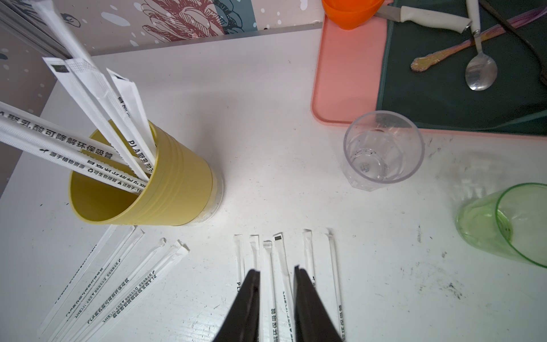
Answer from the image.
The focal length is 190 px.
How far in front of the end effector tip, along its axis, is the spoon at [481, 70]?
26.4 cm
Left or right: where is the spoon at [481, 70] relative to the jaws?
Right
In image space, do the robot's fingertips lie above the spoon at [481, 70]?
No
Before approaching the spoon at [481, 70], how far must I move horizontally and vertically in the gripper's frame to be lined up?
31.4 cm to the right / 8.3 cm up
